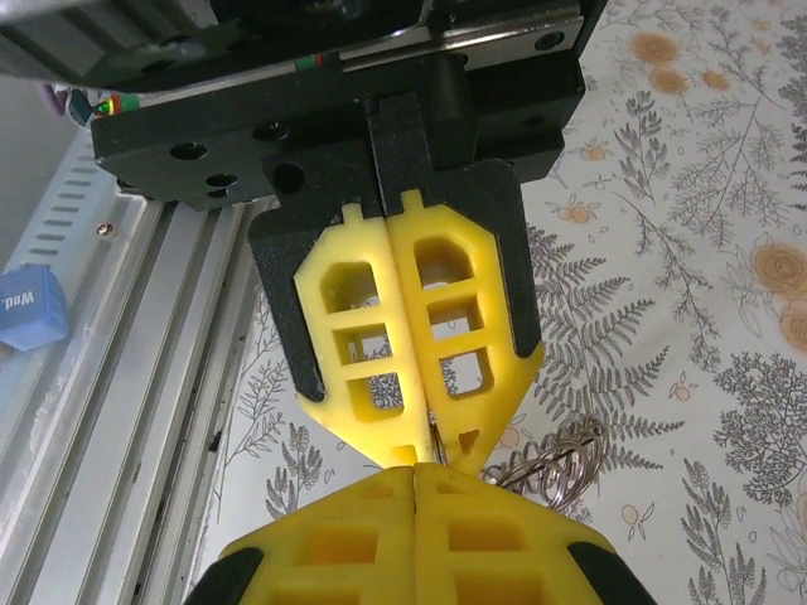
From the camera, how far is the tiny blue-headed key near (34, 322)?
250 millimeters
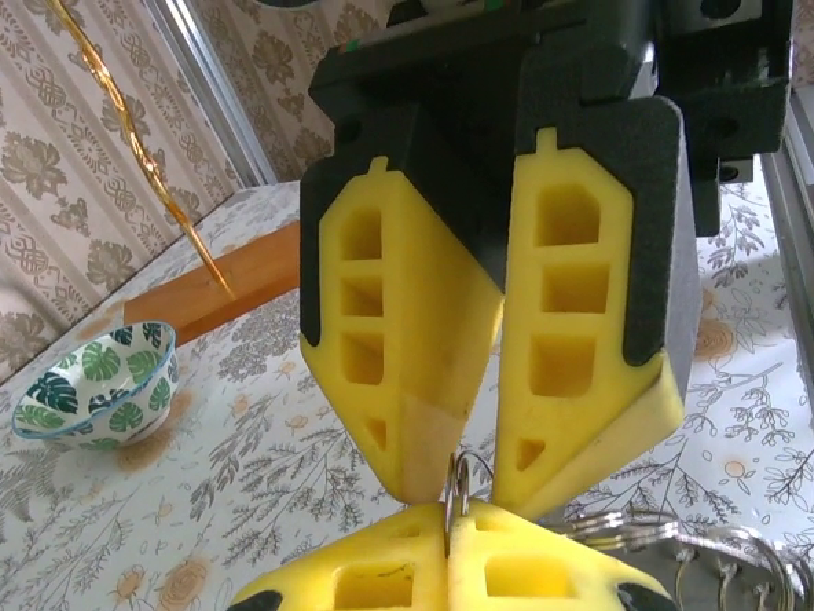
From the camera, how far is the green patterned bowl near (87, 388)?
435 millimeters
